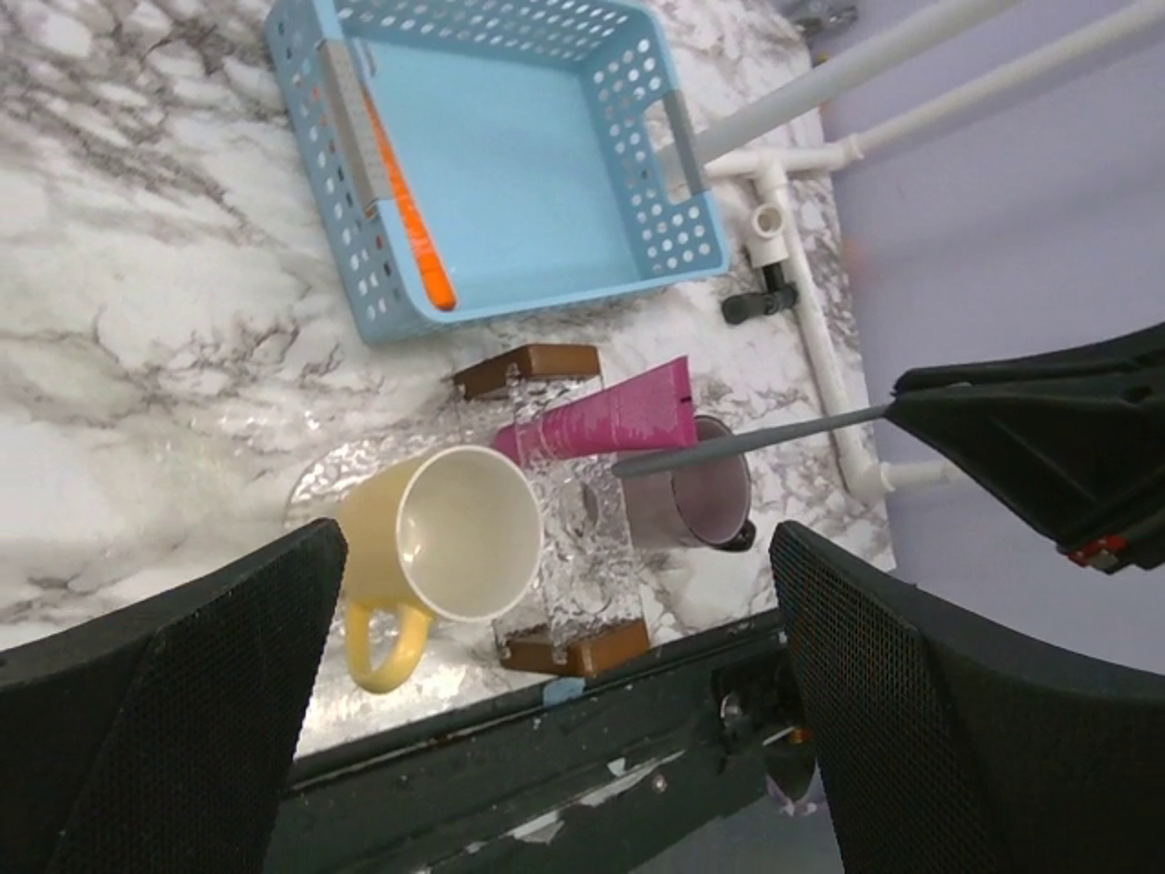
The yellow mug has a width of 10.8 centimetres.
